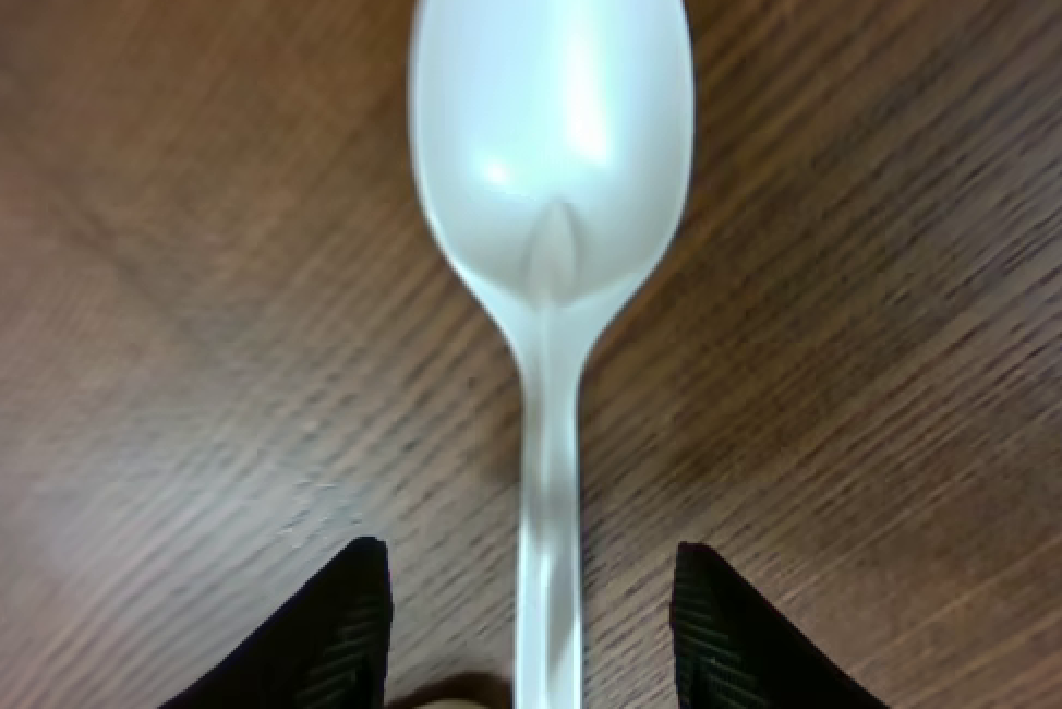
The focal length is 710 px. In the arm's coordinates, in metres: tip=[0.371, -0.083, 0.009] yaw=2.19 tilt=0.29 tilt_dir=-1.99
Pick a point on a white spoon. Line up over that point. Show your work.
White spoon: at (552, 97)
Going straight down, the gripper lands at: (546, 511)
Error right in the image ≈ 0.001 m
Error up in the image ≈ 0.063 m
Image right, in the arm's axes = (cos(yaw), sin(yaw)) = (cos(2.19), sin(2.19)) = (-0.580, 0.814)
Image up, in the arm's axes = (-sin(yaw), cos(yaw)) = (-0.814, -0.580)
Move = error right · image right + error up · image up = 0.001 · (-0.580, 0.814) + 0.063 · (-0.814, -0.580) = (-0.052, -0.036) m
Goal = tip + move = (0.371, -0.083) + (-0.052, -0.036) = (0.319, -0.119) m
Distance to move = √((-0.052)² + (-0.036)²) = 0.063 m
Lined up before the move (within 0.02 m)? 0.063 ≥ 0.02, so no
